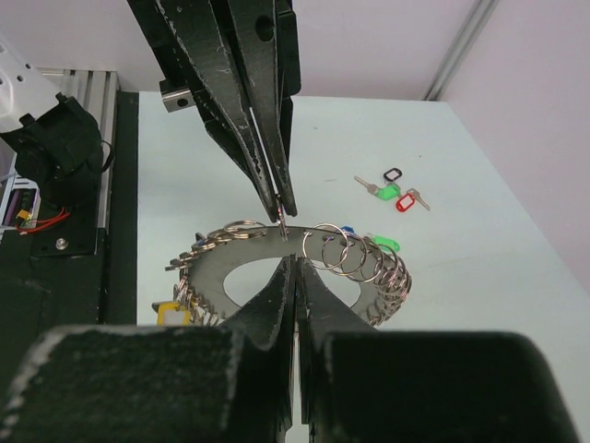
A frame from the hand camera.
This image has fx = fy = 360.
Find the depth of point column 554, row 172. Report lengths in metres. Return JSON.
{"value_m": 0.642}
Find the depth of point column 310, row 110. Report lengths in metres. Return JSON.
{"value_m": 0.758}
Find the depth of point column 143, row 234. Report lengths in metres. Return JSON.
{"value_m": 0.499}
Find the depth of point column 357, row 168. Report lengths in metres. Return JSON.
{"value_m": 0.674}
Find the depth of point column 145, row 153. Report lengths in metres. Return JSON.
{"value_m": 0.592}
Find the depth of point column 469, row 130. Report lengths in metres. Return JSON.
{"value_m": 0.828}
